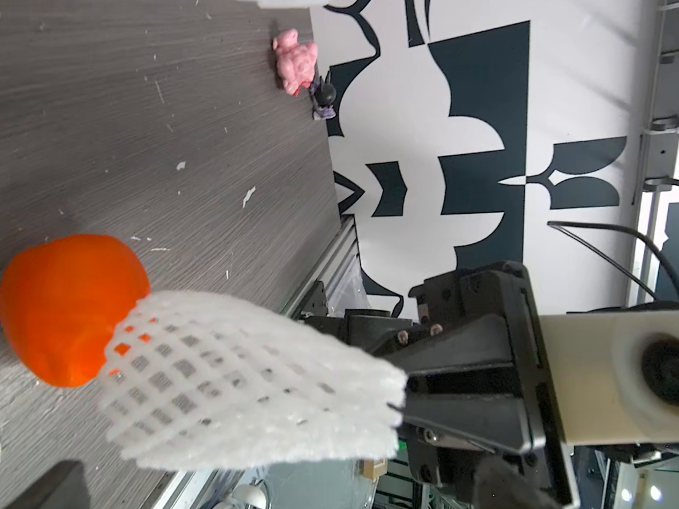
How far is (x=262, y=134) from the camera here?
46.7 cm

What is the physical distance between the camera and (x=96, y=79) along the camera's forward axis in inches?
9.74

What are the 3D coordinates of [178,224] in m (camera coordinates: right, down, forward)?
(-0.138, -0.024, 0.326)

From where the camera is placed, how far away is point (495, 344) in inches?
6.99

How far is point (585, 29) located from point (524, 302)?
1.839ft

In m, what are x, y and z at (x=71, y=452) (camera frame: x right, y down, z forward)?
(-0.169, 0.118, 0.228)

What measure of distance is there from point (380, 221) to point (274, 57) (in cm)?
36.6

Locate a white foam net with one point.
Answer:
(233, 384)

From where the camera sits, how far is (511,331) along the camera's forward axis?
0.181m

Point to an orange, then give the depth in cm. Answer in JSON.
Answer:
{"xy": [64, 310], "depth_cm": 17.0}

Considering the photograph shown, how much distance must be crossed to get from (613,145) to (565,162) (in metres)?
0.057

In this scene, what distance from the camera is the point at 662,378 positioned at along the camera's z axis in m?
0.142

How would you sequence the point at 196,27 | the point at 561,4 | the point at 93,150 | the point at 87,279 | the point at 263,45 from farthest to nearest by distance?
1. the point at 561,4
2. the point at 263,45
3. the point at 196,27
4. the point at 93,150
5. the point at 87,279

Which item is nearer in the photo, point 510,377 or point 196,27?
point 510,377

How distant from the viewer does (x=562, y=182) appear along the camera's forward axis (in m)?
0.683

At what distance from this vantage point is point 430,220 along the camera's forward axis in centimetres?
75.8

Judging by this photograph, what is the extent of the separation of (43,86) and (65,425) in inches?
7.67

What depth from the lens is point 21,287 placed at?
0.171 m

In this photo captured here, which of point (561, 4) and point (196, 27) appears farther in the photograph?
point (561, 4)
